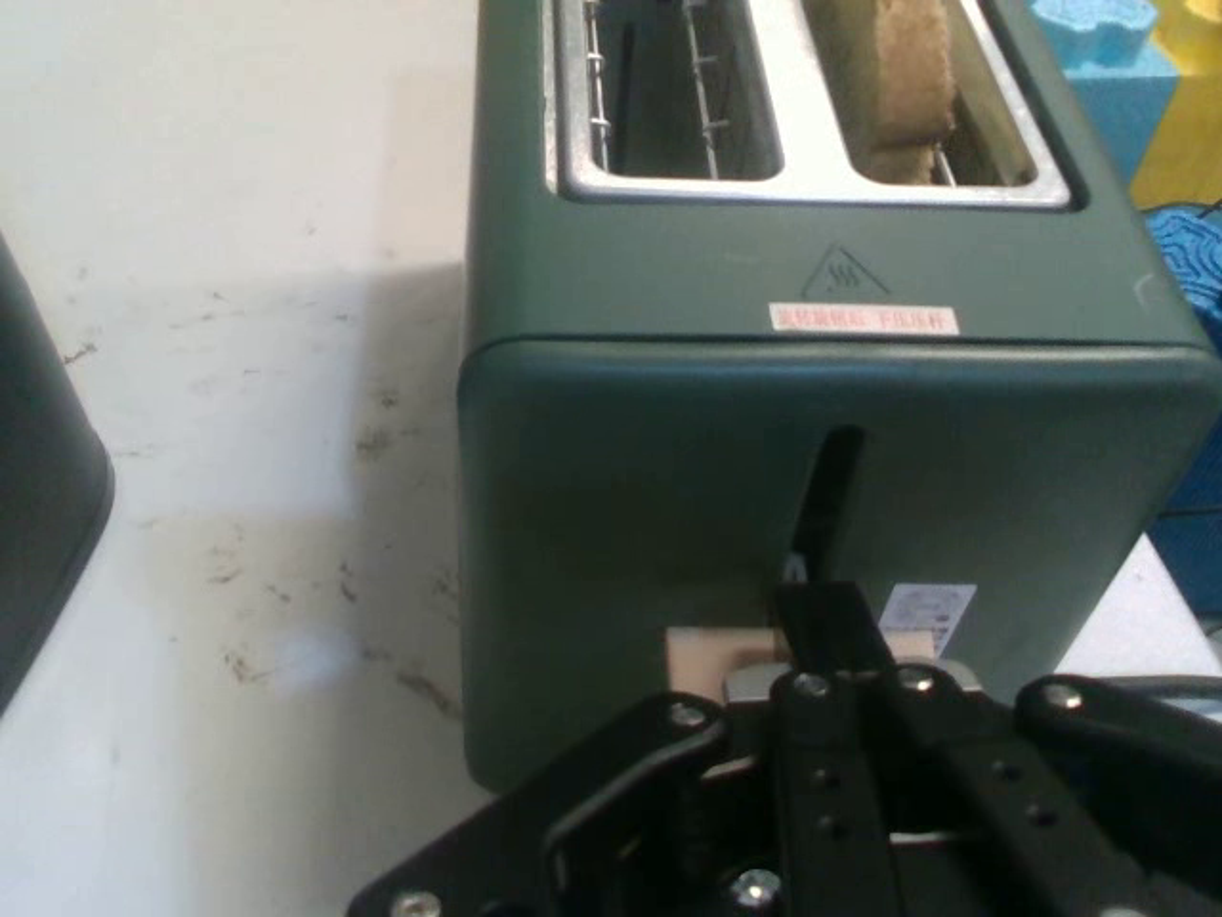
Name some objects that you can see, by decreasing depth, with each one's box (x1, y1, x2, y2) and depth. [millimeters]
- blue foam block: [1031, 0, 1180, 183], 1037 mm
- bread slice: [806, 0, 957, 183], 208 mm
- green toaster: [458, 0, 1222, 789], 180 mm

